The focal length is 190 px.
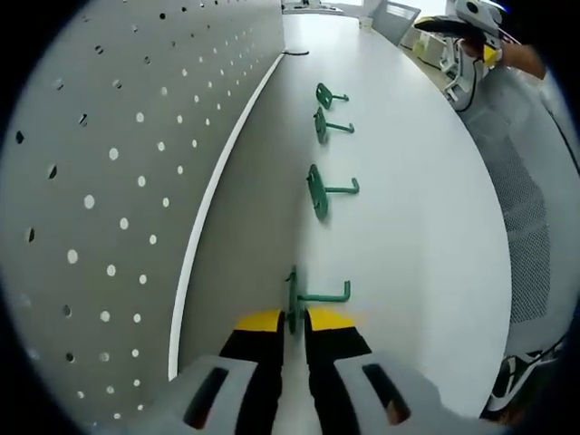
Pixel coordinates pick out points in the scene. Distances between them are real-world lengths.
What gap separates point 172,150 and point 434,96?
0.43 metres

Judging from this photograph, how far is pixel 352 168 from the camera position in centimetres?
16.7

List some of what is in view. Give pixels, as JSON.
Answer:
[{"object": "pegboard", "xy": [100, 163]}]

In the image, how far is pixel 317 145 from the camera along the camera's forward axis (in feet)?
0.59

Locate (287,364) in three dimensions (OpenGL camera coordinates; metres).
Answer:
(-0.004, -0.101, -0.108)

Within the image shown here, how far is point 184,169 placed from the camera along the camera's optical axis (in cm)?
12.0

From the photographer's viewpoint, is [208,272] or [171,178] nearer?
[171,178]

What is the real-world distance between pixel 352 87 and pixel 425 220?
0.732 ft

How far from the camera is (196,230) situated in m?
0.15

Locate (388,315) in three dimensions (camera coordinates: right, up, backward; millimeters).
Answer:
(70, -70, -116)

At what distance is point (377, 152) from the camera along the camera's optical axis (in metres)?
0.17

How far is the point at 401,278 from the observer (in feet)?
0.41

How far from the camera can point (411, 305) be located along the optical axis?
117 mm

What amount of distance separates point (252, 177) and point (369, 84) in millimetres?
252

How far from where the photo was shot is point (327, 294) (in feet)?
0.42

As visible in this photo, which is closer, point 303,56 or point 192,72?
point 192,72

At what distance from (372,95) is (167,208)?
290 millimetres

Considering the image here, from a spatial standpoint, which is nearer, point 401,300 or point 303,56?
point 401,300
